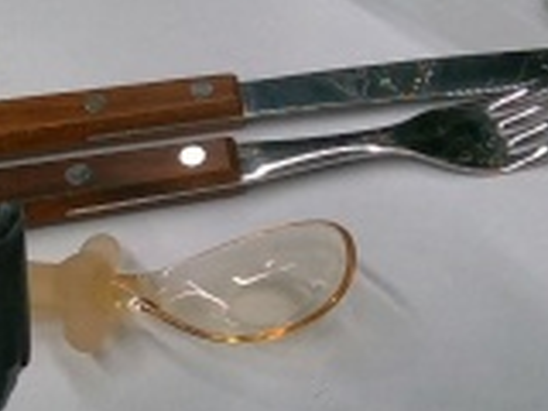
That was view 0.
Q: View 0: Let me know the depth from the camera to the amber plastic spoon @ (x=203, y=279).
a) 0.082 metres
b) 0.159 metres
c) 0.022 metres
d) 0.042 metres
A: b
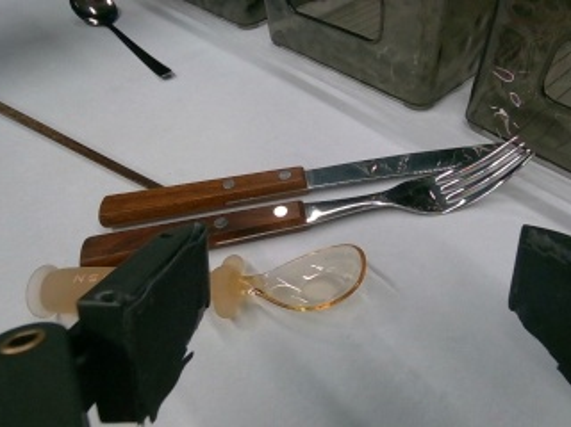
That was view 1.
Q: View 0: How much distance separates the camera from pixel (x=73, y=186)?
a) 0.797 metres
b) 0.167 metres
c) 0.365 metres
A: b
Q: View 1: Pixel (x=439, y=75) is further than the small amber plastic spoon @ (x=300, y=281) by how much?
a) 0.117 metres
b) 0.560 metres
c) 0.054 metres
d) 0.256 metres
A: c
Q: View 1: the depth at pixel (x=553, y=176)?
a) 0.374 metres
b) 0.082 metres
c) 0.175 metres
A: c
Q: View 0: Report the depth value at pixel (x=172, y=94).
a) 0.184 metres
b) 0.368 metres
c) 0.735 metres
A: a
